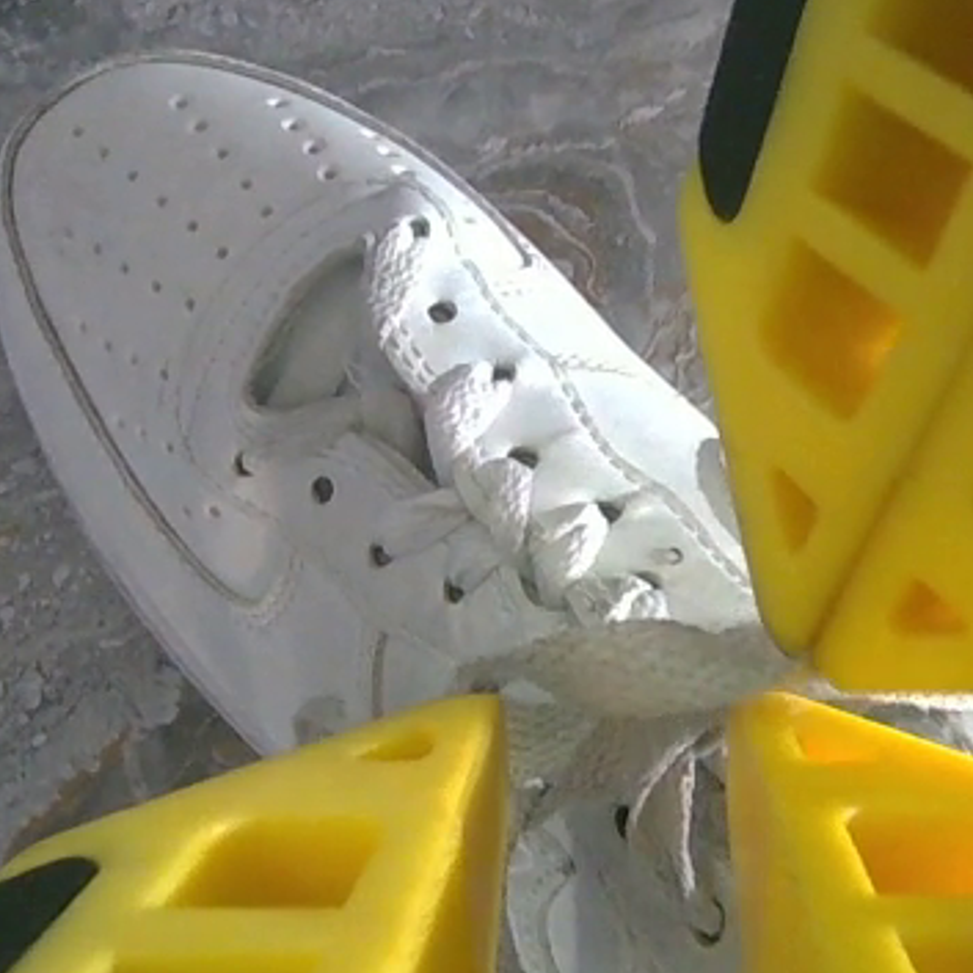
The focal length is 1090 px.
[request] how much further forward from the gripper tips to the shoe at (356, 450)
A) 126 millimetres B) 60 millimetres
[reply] B) 60 millimetres
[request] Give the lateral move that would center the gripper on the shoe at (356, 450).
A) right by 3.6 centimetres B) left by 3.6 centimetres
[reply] B) left by 3.6 centimetres
